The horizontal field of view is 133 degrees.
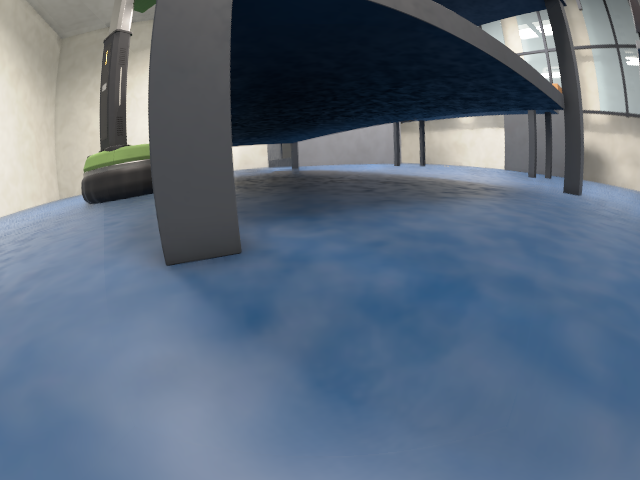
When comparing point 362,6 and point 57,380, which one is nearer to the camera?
point 57,380

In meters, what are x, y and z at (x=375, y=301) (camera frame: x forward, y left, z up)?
(0.149, -0.031, -0.034)

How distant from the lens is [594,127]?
2984mm

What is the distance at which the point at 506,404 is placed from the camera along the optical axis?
6.8cm

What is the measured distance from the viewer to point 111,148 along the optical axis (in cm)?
90.6

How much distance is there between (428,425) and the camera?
68 millimetres

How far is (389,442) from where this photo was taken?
6.4cm

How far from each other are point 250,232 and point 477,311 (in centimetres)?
25.1

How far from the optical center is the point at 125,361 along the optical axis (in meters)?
0.10

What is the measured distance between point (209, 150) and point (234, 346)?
160 millimetres

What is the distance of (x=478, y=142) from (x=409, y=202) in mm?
6810

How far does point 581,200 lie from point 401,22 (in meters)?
0.75

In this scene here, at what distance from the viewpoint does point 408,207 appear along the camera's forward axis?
0.43 metres

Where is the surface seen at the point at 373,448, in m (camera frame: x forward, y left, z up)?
(0.063, -0.015, -0.060)

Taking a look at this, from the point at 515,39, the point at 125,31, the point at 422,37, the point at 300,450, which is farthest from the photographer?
the point at 515,39

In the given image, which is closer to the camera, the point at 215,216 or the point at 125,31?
the point at 215,216

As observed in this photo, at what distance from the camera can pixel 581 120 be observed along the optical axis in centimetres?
61.8

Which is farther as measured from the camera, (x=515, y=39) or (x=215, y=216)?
(x=515, y=39)

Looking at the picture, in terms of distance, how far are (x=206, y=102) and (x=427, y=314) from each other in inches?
8.65

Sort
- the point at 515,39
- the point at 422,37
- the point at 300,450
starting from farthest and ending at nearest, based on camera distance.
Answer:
the point at 515,39
the point at 422,37
the point at 300,450

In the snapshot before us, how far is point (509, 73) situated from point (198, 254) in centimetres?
76.7

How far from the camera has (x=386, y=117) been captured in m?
1.39

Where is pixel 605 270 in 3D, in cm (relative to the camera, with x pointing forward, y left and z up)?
(14.5, -24.6, -2.6)
